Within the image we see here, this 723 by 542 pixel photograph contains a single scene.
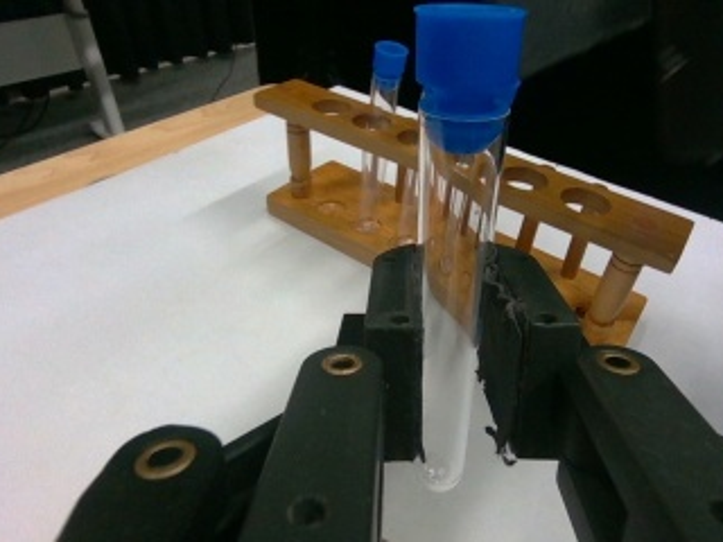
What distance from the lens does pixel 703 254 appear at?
32.3cm

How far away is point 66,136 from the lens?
5.755 ft

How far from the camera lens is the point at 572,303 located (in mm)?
263

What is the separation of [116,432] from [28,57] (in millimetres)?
1653

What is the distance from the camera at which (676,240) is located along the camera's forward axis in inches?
7.65

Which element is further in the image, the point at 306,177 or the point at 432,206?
the point at 306,177

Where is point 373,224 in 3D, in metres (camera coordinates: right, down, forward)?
(0.009, -0.030, 0.317)

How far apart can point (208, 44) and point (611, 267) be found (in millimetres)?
2499

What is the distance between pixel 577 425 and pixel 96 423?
0.219 meters

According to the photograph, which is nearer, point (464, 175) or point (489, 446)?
point (464, 175)

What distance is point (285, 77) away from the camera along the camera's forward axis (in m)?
1.422

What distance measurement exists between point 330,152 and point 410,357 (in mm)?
362

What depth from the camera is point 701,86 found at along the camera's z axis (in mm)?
57

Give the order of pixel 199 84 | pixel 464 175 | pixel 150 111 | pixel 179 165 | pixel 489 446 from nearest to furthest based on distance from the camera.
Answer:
1. pixel 464 175
2. pixel 489 446
3. pixel 179 165
4. pixel 150 111
5. pixel 199 84

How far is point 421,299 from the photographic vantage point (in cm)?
8.2

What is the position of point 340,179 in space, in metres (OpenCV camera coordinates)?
(-0.015, -0.066, 0.356)

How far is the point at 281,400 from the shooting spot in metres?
0.234

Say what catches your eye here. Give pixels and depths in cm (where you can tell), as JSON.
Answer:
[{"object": "blue cap", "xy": [468, 68], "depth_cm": 6.0}, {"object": "clear test tube", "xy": [457, 281]}]
